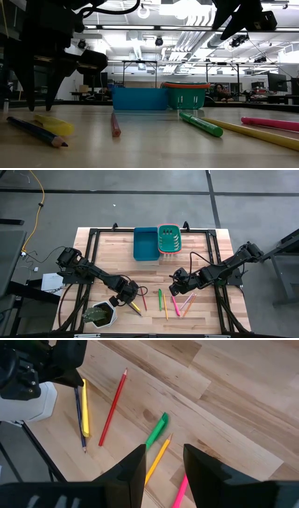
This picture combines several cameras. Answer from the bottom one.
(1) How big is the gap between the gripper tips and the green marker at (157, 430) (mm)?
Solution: approx. 158 mm
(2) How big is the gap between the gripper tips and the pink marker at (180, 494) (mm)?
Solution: approx. 173 mm
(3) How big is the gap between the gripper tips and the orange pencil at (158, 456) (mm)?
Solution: approx. 164 mm
